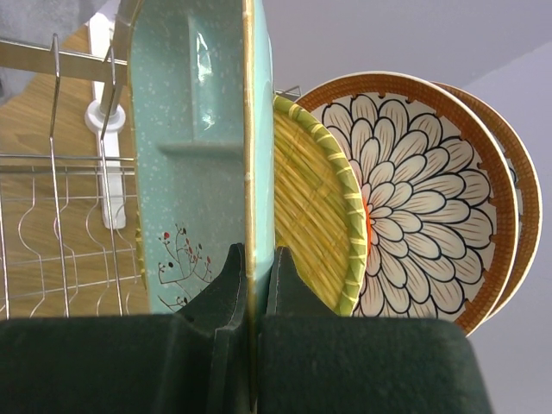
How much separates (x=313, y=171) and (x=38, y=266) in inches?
18.31

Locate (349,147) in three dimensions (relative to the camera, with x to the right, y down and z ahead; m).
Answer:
(0.057, -0.049, 0.270)

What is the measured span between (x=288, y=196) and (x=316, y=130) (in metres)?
0.043

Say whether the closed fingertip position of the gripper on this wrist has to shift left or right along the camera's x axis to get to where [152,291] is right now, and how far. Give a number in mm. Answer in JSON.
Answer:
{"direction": "left", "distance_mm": 75}

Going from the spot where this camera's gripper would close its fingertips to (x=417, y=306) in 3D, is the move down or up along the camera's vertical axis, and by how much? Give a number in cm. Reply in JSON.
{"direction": "down", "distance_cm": 4.8}

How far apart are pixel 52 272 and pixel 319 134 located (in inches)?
18.63

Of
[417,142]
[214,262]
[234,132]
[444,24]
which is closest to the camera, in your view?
[234,132]

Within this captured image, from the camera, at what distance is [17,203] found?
46.8 centimetres

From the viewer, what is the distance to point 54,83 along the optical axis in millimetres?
531

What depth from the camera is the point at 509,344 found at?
447mm

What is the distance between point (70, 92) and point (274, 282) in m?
0.594

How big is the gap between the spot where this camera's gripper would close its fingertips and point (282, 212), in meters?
0.056

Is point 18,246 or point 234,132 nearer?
point 234,132

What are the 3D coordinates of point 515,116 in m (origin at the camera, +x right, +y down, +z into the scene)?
(0.374, -0.145, 0.528)

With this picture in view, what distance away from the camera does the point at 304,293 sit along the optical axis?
3.57 inches

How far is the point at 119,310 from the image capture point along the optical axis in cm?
51.2

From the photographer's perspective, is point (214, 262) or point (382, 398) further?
point (214, 262)

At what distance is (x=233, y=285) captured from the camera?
9.8cm

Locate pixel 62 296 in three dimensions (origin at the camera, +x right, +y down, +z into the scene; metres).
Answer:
(-0.306, 0.124, 0.475)

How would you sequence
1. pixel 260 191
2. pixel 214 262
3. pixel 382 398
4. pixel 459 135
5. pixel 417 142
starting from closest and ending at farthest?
1. pixel 382 398
2. pixel 260 191
3. pixel 214 262
4. pixel 459 135
5. pixel 417 142

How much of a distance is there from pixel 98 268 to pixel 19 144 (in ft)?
0.698

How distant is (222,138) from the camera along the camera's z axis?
15.5 cm

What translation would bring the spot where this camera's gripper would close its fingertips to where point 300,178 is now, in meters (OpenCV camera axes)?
(0.019, -0.036, 0.042)

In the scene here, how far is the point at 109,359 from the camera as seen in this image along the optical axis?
3.2 centimetres

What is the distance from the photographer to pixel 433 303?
223 millimetres

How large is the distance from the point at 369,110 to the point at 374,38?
385mm

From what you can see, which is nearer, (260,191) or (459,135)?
(260,191)
